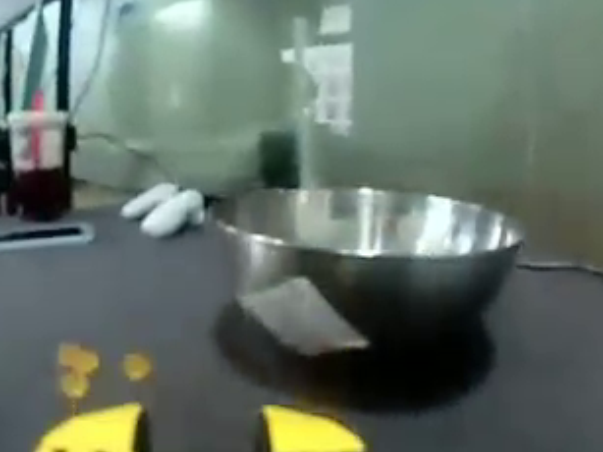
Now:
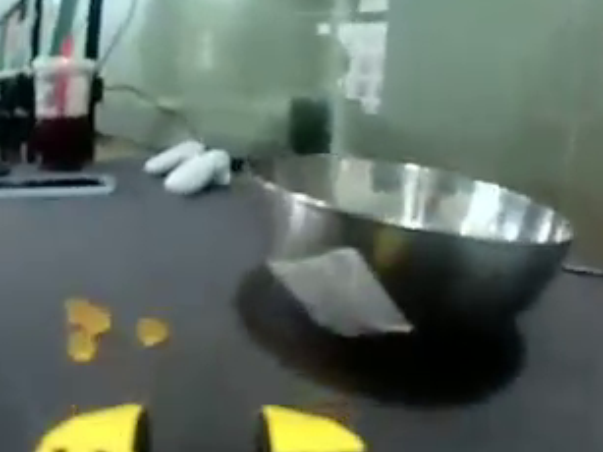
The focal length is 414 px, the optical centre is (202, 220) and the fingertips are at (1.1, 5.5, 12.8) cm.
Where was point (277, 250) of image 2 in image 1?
[243, 285]
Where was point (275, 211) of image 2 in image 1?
[237, 251]
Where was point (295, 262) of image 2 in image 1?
[259, 294]
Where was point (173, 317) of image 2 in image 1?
[155, 352]
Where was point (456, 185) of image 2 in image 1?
[410, 205]
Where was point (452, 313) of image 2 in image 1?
[405, 325]
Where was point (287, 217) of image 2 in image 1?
[248, 256]
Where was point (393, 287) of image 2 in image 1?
[348, 307]
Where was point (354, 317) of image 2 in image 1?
[315, 337]
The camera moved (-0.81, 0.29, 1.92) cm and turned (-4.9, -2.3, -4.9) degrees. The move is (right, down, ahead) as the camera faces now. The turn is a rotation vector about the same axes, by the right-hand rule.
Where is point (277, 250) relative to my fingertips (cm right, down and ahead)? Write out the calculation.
In image 1: (243, 285)
Lens distortion: small
Without the rotation = (243, 285) rotated by (4.9, 2.3, 4.9) degrees = (255, 253)
Shift in x = 255 - 277 = -22 px
Pixels from centre = 255 - 202 = 53 px
Depth = (focal length * move right - pixels from centre * move ahead) / shift = (414 * (-0.81) - 53 * 1.92) / (-22) = (-335.34 - 101.76) / (-22) = -437.1 / (-22) = 19.9 cm
Right of the camera = (x - centre x) * depth / focal length = (277 - 202) * 19.9 / 414 = 3.6 cm
Down from the camera = (y - centre y) * depth / focal length = (250 - 220) * 19.9 / 414 = 1.4 cm
Offset = (right, down, depth) - fingertips = (3.6, 1.4, 19.9) - (1.1, 5.5, 12.8) = (2.5, -4.1, 7.1) cm
Would closing now pinch that exact spot? no
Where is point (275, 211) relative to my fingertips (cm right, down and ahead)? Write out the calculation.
In image 1: (237, 251)
Lens distortion: small
Without the rotation = (237, 251) rotated by (4.9, 2.3, 4.9) degrees = (252, 219)
Shift in x = 252 - 275 = -23 px
Pixels from centre = 252 - 202 = 50 px
Depth = (focal length * move right - pixels from centre * move ahead) / shift = (414 * (-0.81) - 50 * 1.92) / (-23) = (-335.34 - 96) / (-23) = -431.34 / (-23) = 18.8 cm
Right of the camera = (x - centre x) * depth / focal length = (275 - 202) * 18.8 / 414 = 3.3 cm
Down from the camera = (y - centre y) * depth / focal length = (211 - 220) * 18.8 / 414 = -0.4 cm
Offset = (right, down, depth) - fingertips = (3.3, -0.4, 18.8) - (1.1, 5.5, 12.8) = (2.2, -5.9, 6.0) cm
Would closing now pinch that exact spot? no
